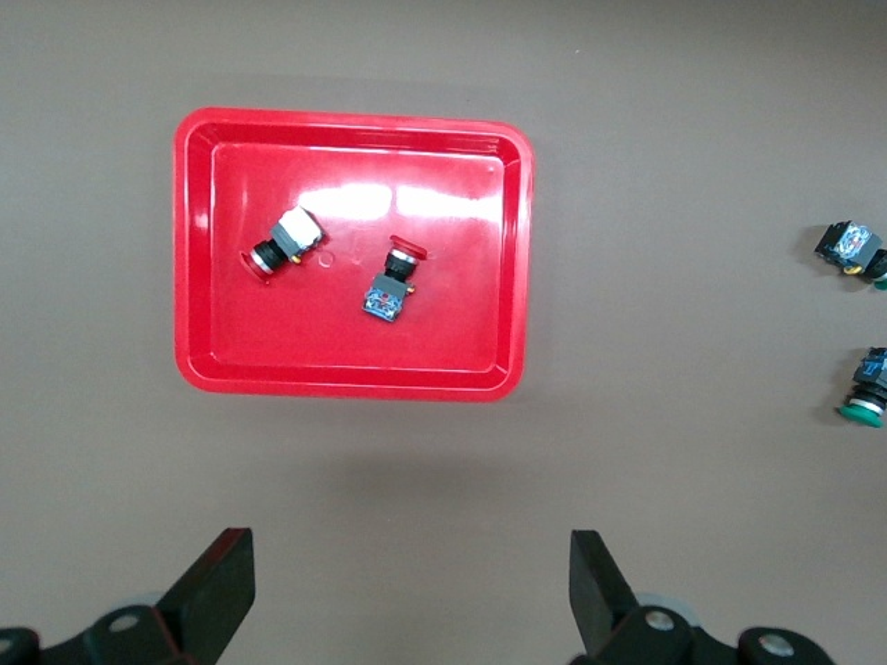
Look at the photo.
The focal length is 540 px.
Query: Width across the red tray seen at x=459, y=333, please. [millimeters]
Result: 333 mm
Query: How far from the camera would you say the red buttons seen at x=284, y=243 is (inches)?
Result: 19.6 in
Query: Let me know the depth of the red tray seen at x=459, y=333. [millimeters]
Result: 543 mm
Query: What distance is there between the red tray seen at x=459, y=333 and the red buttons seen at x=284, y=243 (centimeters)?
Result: 18.9 cm
